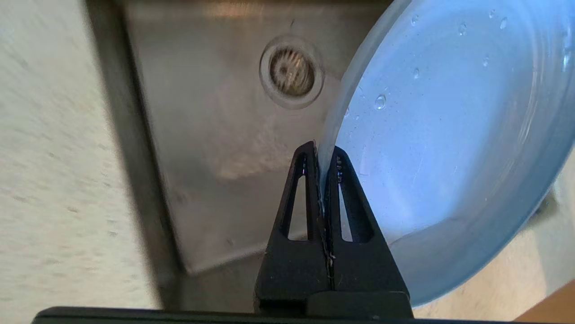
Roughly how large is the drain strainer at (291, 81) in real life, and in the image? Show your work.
True size ~ 12.4 cm
Edges: (291, 36), (291, 109)
Apparent size = 109 - 36 = 73 px
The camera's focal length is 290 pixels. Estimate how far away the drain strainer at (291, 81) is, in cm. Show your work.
Distance = focal length * true size / apparent size = 290 * 12.4 / 73 = 49.3 cm
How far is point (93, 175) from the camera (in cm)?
19.3
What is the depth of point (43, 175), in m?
0.183
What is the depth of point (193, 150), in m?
0.428
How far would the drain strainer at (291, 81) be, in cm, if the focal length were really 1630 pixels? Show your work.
Distance = focal length * true size / apparent size = 1630 * 12.4 / 73 = 276.9 cm
